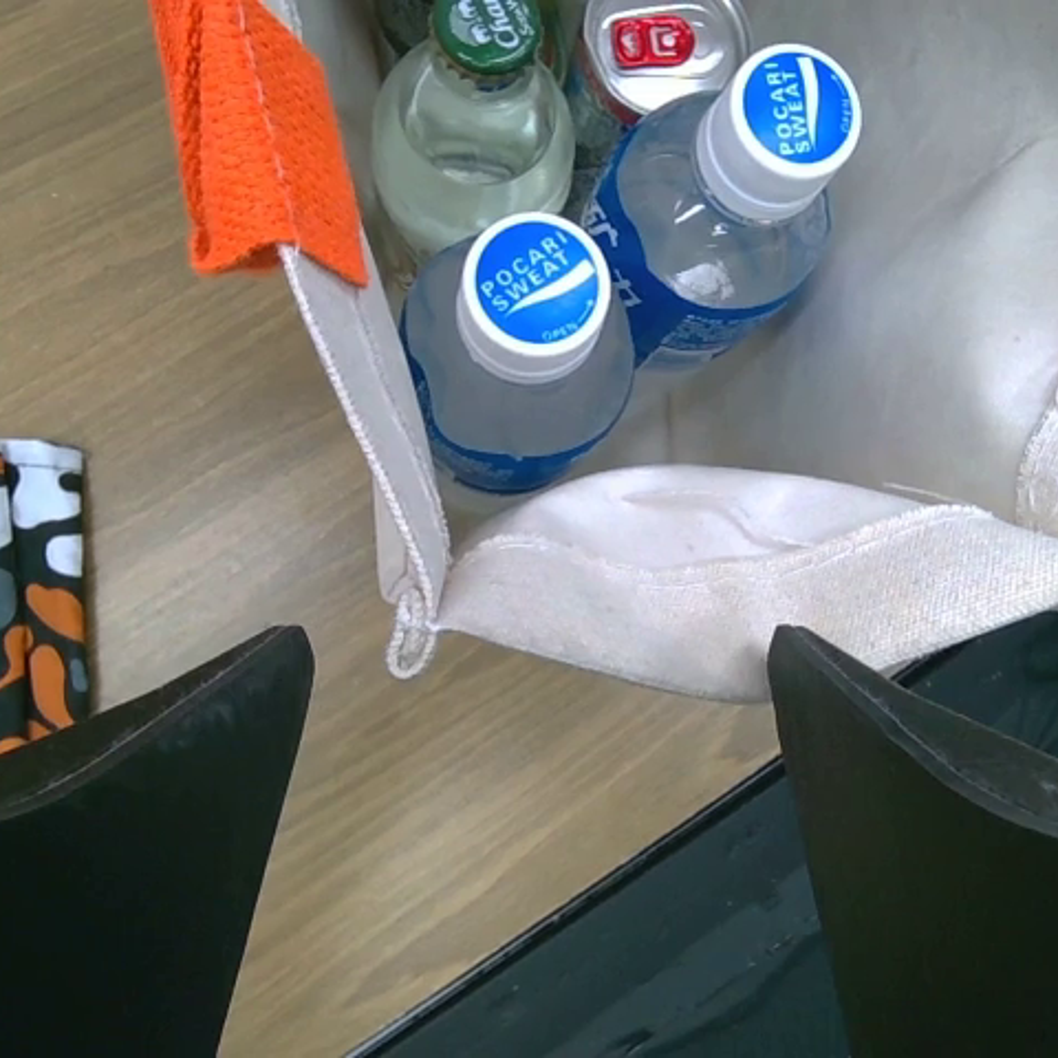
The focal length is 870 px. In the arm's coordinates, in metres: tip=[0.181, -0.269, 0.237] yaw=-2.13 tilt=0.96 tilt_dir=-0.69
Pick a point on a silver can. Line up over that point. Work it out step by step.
Silver can: at (642, 56)
Where the gripper would land: (531, 646)
Gap right in the picture ≈ 0.043 m
Gap up in the picture ≈ 0.167 m
Picture right, in the arm's axes = (cos(yaw), sin(yaw)) = (cos(-2.13), sin(-2.13)) = (-0.531, -0.848)
Picture up, in the arm's axes = (-sin(yaw), cos(yaw)) = (0.848, -0.531)
Move = gap right × picture right + gap up × picture up = 0.043 × (-0.531, -0.848) + 0.167 × (0.848, -0.531) = (0.119, -0.125) m
Goal = tip + move = (0.181, -0.269) + (0.119, -0.125) = (0.300, -0.394) m
Length of the move = √(0.119² + (-0.125)²) = 0.173 m
Already lined up (within 0.02 m)? 0.173 ≥ 0.02, so no
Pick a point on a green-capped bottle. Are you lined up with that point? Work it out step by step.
Green-capped bottle: at (470, 133)
Where the gripper would land: (531, 646)
Gap right in the picture ≈ -0.008 m
Gap up in the picture ≈ 0.135 m
Picture right, in the arm's axes = (cos(yaw), sin(yaw)) = (cos(-2.13), sin(-2.13)) = (-0.531, -0.848)
Picture up, in the arm's axes = (-sin(yaw), cos(yaw)) = (0.848, -0.531)
Move = gap right × picture right + gap up × picture up = -0.008 × (-0.531, -0.848) + 0.135 × (0.848, -0.531) = (0.119, -0.065) m
Goal = tip + move = (0.181, -0.269) + (0.119, -0.065) = (0.300, -0.334) m
Length of the move = √(0.119² + (-0.065)²) = 0.136 m
Lined up (within 0.02 m)? 0.136 ≥ 0.02, so no
